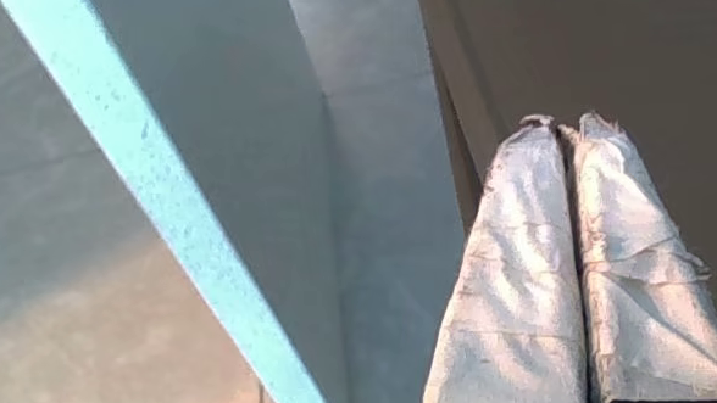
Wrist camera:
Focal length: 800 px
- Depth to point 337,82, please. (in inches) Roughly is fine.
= 50
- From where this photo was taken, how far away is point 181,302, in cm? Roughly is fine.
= 105
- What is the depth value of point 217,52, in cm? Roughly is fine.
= 68
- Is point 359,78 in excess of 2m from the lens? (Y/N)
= N.
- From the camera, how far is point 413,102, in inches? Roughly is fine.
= 47
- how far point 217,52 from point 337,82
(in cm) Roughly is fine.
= 61
